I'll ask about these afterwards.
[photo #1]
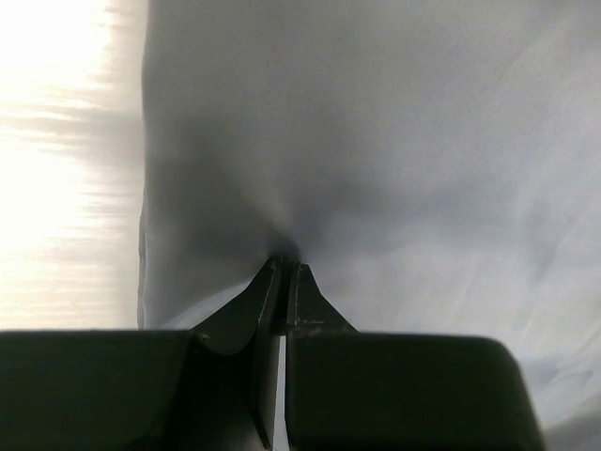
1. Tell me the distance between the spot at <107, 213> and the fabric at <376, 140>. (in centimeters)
~9.1 centimetres
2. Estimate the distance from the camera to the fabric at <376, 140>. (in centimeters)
~12.9 centimetres
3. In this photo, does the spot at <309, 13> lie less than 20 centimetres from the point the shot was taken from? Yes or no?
yes
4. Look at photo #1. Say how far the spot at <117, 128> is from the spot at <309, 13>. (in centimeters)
~6.1 centimetres
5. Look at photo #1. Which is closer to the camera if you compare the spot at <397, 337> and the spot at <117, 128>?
the spot at <397, 337>
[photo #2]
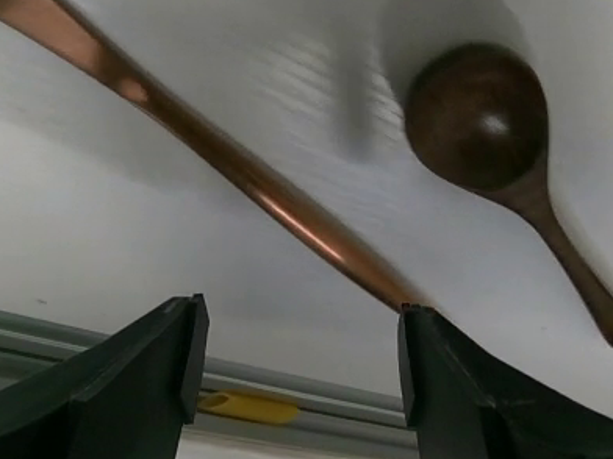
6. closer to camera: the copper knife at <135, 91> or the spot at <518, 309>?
the copper knife at <135, 91>
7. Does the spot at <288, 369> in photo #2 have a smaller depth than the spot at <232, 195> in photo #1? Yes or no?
no
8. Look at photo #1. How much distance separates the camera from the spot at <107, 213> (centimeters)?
~11.4 centimetres
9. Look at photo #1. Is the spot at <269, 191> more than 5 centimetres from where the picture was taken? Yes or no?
yes
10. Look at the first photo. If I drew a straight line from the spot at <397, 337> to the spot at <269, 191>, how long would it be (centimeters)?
~10.0 centimetres
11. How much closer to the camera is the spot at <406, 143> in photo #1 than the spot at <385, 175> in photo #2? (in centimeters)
3.2 centimetres
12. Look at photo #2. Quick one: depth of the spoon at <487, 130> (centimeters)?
~14.0 centimetres
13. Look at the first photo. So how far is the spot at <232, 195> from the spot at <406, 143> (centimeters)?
~6.5 centimetres
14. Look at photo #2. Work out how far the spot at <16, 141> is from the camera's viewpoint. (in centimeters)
~14.7 centimetres
